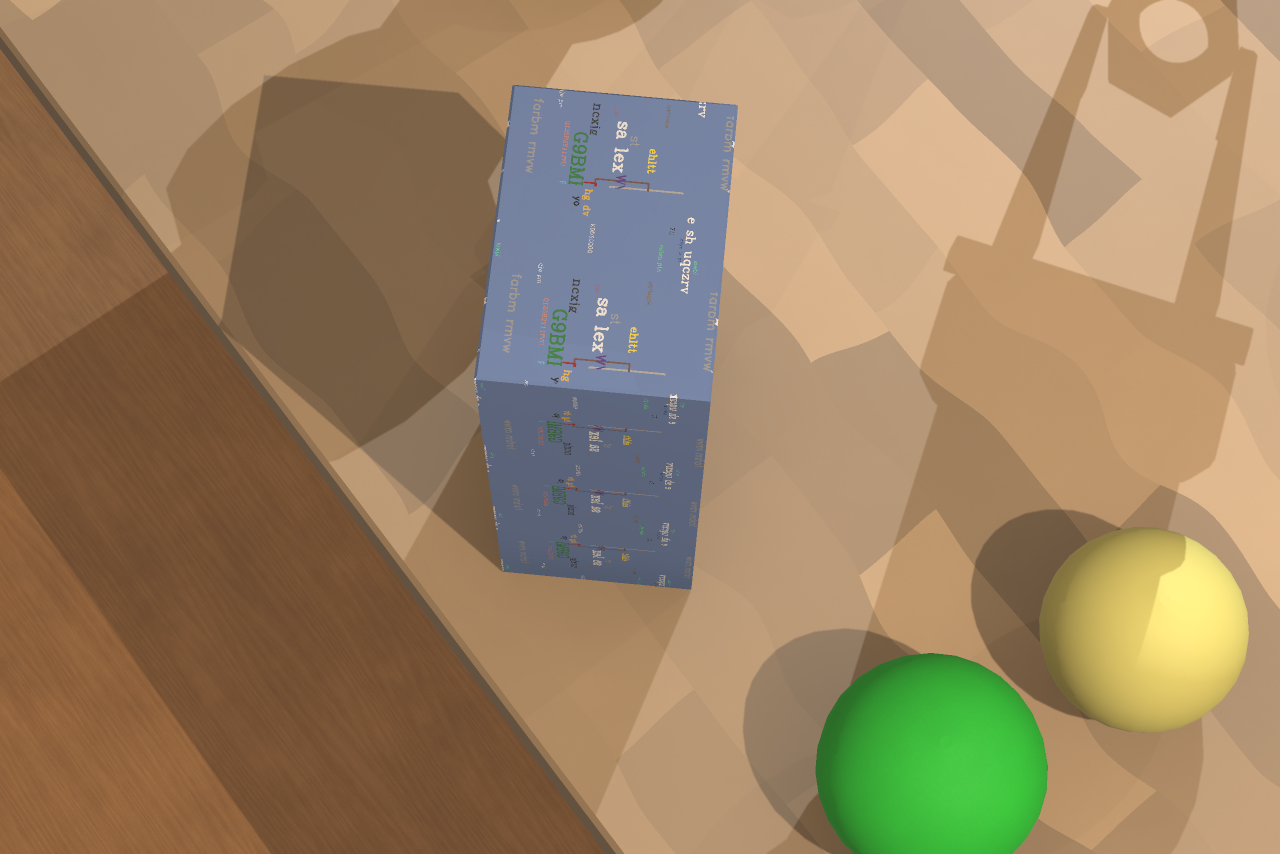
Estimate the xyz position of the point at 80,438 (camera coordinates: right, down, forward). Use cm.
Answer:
(-35.2, 0.7, 148.2)

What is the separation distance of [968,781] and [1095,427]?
0.169 meters

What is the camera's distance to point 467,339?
0.836 metres

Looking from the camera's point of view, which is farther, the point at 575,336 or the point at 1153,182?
the point at 1153,182

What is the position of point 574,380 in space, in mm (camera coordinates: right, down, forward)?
(-18, -13, 640)

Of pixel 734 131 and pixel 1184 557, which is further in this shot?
pixel 1184 557

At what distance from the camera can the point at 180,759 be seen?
1410mm

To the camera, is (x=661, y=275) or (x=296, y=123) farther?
(x=296, y=123)

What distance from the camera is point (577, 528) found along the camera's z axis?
29.65 inches

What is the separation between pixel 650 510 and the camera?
730mm

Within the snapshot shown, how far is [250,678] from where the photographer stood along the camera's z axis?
4.686 feet

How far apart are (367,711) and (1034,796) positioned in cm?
75.5

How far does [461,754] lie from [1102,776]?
687mm

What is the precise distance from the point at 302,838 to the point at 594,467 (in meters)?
0.757

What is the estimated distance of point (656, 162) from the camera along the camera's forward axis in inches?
26.15

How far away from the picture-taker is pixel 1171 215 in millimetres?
857

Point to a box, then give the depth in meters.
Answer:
(603, 331), 0.646 meters

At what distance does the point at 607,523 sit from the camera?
2.446 feet
